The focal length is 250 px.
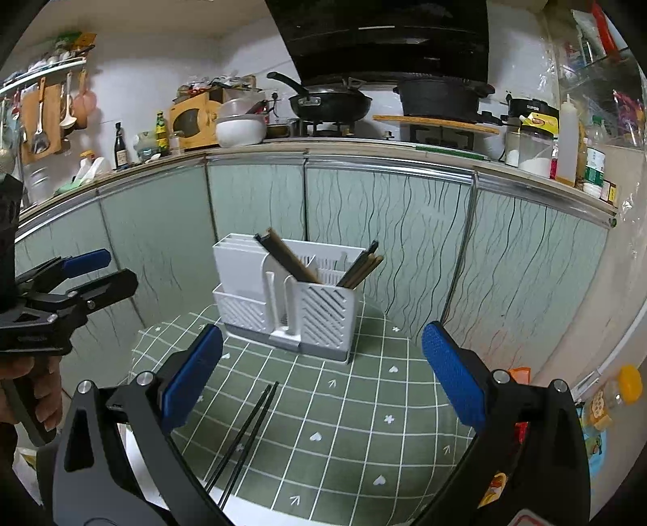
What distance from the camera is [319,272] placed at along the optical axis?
0.412 meters

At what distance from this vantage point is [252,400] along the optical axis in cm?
32.8

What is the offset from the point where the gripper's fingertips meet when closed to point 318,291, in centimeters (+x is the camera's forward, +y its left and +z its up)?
(20.4, 0.4, -0.7)

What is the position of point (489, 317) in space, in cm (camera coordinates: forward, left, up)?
(55.6, -46.1, -16.2)

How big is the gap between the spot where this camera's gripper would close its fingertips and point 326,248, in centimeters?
26.8

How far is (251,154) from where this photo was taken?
2.387 ft

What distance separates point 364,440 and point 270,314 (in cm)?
24.4

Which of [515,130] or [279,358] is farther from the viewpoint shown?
[515,130]

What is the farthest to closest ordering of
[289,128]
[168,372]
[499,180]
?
[289,128] → [499,180] → [168,372]

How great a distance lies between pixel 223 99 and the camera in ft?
2.975

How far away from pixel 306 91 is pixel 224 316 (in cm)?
71.7

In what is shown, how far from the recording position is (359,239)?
0.678m

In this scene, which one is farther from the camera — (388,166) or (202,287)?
(202,287)

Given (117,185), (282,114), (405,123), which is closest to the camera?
(117,185)

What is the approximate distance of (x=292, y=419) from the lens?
303 millimetres

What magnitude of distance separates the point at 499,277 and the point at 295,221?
60.2 cm

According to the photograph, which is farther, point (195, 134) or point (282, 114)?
point (282, 114)

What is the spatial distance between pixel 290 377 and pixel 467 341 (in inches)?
21.35

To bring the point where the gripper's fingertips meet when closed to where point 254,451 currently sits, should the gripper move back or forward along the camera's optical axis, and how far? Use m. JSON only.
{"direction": "forward", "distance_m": 0.123}

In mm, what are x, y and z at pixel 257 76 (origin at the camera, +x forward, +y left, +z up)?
(1162, 381, 1092)

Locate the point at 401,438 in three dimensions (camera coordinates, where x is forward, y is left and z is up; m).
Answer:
(0.268, -0.113, -0.251)

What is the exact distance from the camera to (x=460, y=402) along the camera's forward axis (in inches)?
2.71

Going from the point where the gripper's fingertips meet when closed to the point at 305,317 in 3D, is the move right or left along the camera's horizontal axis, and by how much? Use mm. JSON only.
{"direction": "left", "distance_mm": 24}

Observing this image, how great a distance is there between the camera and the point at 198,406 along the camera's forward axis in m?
0.305

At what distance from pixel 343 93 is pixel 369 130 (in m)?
0.372

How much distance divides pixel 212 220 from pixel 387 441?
0.969 m

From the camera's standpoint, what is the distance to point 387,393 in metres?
0.341
